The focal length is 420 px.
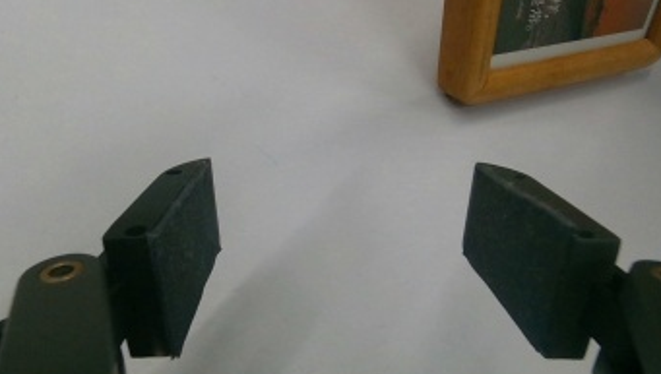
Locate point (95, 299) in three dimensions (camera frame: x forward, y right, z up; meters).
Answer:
(0.063, -0.036, -0.017)

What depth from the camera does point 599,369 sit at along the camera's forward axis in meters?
0.071

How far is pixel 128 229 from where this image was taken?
7.2cm

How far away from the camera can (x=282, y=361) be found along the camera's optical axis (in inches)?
4.90

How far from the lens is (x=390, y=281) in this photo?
144mm

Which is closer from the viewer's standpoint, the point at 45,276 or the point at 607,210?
the point at 45,276

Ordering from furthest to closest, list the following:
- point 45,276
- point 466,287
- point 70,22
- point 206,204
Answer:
1. point 70,22
2. point 466,287
3. point 206,204
4. point 45,276

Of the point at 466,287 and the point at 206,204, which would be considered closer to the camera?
the point at 206,204

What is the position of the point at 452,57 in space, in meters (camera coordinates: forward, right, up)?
(0.181, 0.051, 0.054)

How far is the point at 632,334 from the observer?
2.48 inches

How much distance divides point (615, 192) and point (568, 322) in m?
0.130

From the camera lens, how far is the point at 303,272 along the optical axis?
141mm

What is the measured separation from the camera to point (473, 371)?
0.431 feet

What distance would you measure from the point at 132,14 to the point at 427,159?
6.10 inches

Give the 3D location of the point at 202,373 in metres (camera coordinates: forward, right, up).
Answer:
(0.119, -0.037, -0.054)

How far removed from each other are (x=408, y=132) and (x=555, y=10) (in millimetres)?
79

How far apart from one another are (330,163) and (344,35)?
81mm

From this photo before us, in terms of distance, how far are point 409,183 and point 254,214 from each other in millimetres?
62

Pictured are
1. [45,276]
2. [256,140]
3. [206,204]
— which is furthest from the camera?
[256,140]

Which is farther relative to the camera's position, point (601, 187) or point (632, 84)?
point (632, 84)

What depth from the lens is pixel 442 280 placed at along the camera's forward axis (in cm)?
14.7

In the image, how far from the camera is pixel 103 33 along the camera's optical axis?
191mm

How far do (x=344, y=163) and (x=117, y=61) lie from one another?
4.34 inches
